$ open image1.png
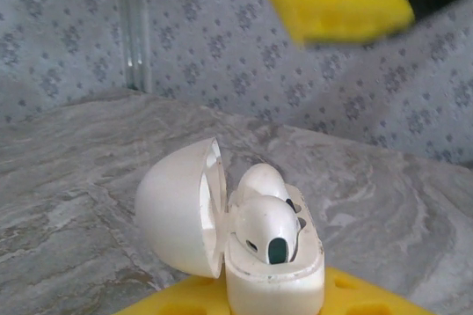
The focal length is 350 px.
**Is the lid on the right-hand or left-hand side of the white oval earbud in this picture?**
Left

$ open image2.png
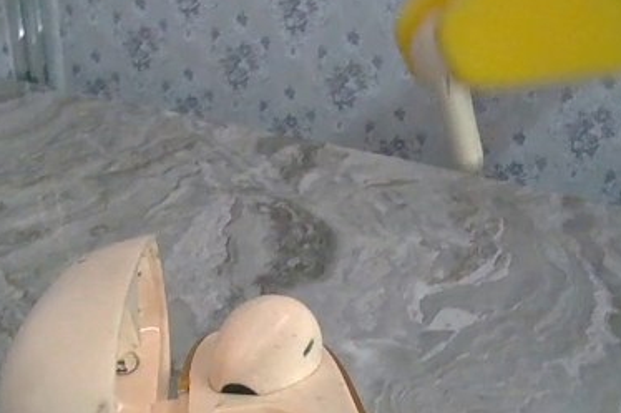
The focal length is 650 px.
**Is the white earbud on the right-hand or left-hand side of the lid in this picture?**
Right

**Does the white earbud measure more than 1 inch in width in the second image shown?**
No

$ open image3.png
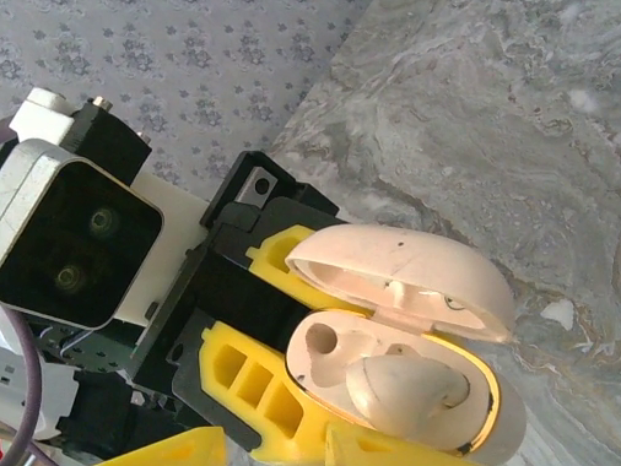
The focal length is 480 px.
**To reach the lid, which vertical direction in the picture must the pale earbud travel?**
Up

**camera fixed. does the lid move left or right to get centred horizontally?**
Left

